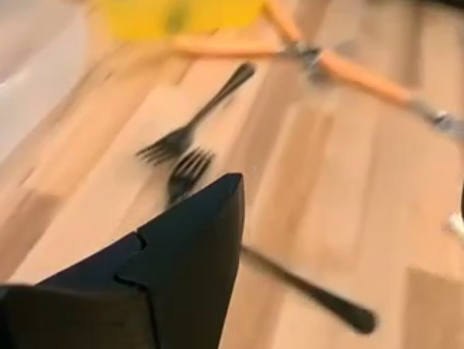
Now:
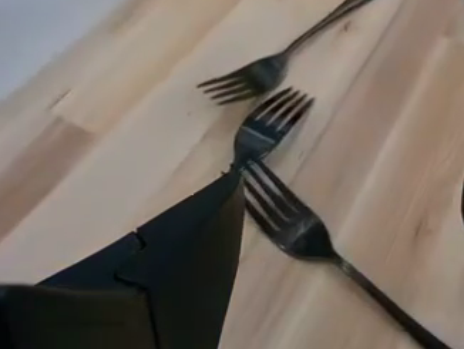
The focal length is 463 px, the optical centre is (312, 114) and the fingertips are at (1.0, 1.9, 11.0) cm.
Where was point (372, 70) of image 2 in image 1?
[249, 130]
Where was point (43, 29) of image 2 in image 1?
[11, 126]
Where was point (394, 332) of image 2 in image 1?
[283, 286]
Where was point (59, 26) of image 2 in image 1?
[20, 123]
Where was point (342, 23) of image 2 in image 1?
[226, 100]
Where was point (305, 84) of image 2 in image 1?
[206, 145]
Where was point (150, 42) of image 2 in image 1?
[89, 127]
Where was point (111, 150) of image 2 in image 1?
[78, 205]
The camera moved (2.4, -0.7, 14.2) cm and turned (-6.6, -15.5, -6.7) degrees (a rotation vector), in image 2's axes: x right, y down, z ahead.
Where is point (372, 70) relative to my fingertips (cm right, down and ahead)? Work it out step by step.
Same point in image 1: (249, 130)
Lens distortion: small
With the camera's turn undone = (249, 130) rotated by (6.6, 15.5, 6.7) degrees = (377, 76)
Shift in y = 76 - 70 = 6 px, too small to triangulate
Estimated depth ≈ 28.7 cm
Right of the camera = (x - centre x) · depth / focal length = (372 - 312) · 28.7 / 463 = 3.7 cm
Down from the camera = (y - centre y) · depth / focal length = (70 - 114) · 28.7 / 463 = -2.7 cm
From the fingertips = (right, down, depth) - fingertips = (3.7, -2.7, 28.7) - (1.0, 1.9, 11.0) = (2.7, -4.6, 17.7) cm
Between the fingers? no
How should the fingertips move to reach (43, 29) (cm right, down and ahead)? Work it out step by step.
Same point in image 1: (11, 126)
Lens distortion: small
With the camera's turn undone = (11, 126) rotated by (6.6, 15.5, 6.7) degrees = (168, 50)
Shift in x = 168 - 43 = 125 px
Pixels from centre = 168 - 312 = -144 px
Depth = (focal length · move right - pixels from centre · move ahead) / shift = (463 · 2.4 - (-144) · 14.2) / 125 = (1111.2 - (-2044.8)) / 125 = 3156 / 125 = 25.2 cm
Right of the camera ≈ -14.8 cm
Down from the camera ≈ -4.7 cm
From the fingertips = (right, down, depth) - fingertips = (-14.8, -4.7, 25.2) - (1.0, 1.9, 11.0) = (-15.8, -6.6, 14.2) cm
Between the fingers? no
